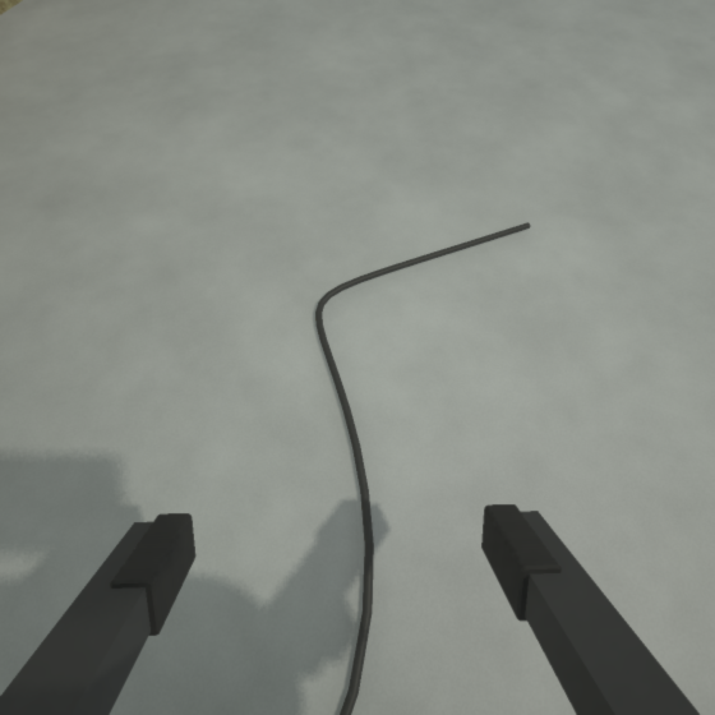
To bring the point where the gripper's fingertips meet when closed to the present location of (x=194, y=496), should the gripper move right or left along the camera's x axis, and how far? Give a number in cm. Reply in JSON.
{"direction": "left", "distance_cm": 5.9}

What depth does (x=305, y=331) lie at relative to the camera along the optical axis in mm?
207

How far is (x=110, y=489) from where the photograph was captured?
0.170 meters

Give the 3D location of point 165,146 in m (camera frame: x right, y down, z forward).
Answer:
(-0.124, -0.136, 0.279)

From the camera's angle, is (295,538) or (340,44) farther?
(340,44)

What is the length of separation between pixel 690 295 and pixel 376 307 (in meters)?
0.156

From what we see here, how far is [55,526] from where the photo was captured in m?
0.164

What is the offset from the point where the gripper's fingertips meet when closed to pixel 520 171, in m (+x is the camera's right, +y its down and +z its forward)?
(0.103, -0.156, 0.155)

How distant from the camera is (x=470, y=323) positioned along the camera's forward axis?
208 mm

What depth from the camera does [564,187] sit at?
25.5cm

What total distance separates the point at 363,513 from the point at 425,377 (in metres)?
0.065

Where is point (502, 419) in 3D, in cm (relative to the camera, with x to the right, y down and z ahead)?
(6.2, 2.6, 18.3)

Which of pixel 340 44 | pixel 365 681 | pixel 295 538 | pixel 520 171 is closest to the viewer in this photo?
pixel 365 681

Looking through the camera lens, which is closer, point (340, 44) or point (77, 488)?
point (77, 488)

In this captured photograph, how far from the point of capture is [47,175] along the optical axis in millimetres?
265

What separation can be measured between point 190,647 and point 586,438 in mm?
167

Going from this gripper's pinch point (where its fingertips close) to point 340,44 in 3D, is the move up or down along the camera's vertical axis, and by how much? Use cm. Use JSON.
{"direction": "up", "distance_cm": 29.1}

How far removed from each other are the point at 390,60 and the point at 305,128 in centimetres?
10.3

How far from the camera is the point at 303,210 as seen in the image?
248 mm

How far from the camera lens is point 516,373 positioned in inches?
7.64

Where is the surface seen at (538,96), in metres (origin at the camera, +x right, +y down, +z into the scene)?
(0.126, -0.183, 0.302)

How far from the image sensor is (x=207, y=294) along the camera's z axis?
8.59 inches

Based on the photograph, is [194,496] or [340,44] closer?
[194,496]

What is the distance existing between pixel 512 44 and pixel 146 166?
0.291 metres

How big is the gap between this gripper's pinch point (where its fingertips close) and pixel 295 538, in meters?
0.062

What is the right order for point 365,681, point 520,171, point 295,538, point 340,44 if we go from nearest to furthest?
point 365,681 → point 295,538 → point 520,171 → point 340,44

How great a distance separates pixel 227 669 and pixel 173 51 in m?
0.407
